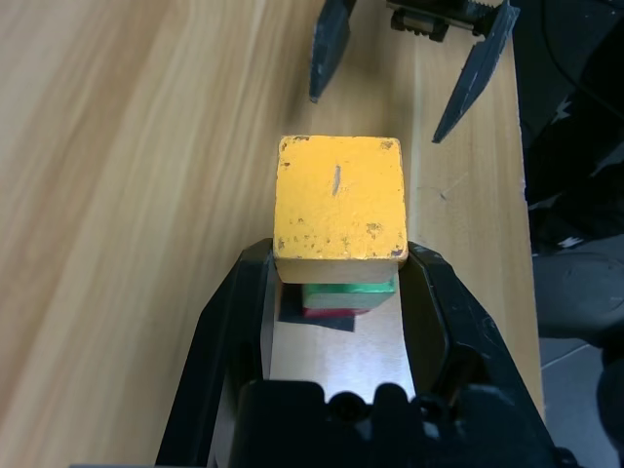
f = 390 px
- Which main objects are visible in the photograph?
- Stacked blocks, two grippers, wooden table
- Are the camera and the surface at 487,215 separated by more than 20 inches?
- No
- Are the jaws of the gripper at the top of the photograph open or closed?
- The jaws of the gripper at the top are open.
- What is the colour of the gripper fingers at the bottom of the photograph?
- Black
